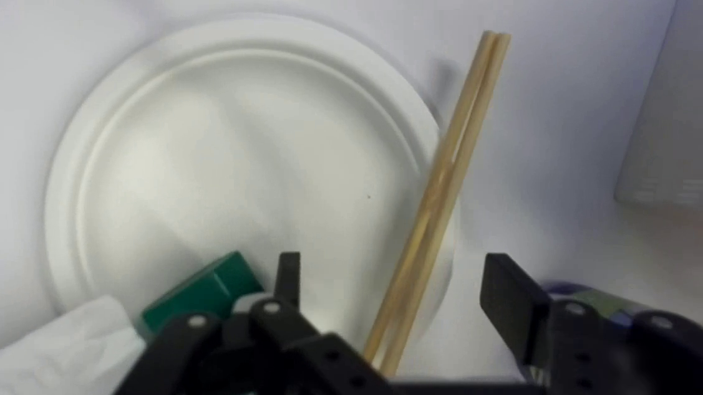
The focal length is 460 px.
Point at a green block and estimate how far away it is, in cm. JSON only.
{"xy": [204, 293], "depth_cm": 15.7}
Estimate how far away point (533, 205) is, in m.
0.211
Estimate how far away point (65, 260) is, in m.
0.177
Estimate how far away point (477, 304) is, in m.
0.213
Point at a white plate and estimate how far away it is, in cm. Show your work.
Location: (247, 37)
Endpoints: (59, 146), (421, 196)
Size in the image = sqrt((421 - 59)**2 + (196 - 146)**2) = 365 px
Actual size ~ 14.4 cm
Depth = focal length * actual size / size in the image = 460 * 14.4 / 365 = 18.1 cm
